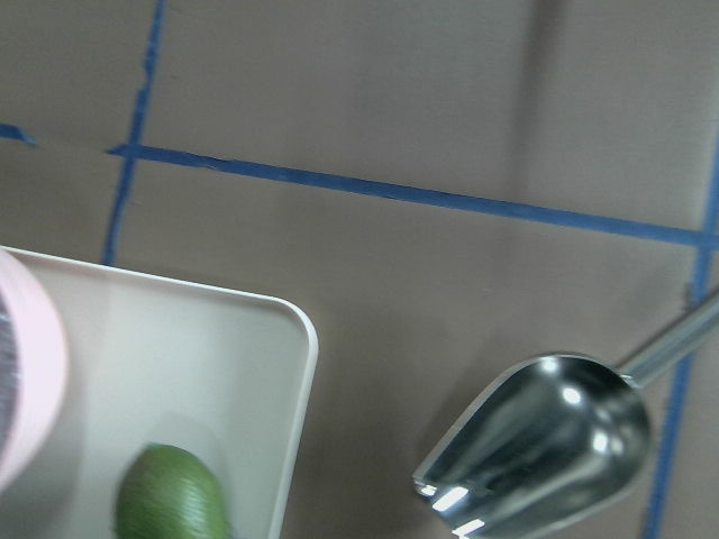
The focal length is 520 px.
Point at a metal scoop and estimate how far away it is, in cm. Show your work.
Position in the image: (553, 442)
Opposite edges: (549, 355), (620, 496)
Span in pixels = sqrt((620 - 549)**2 + (496 - 355)**2) = 158 px
Physical span ~ 9.5 cm
Depth = focal length * physical span / span in pixels = 520 * 9.5 / 158 = 31.3 cm
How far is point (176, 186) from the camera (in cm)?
37.3
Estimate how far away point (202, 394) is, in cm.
36.3
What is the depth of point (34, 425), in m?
0.329
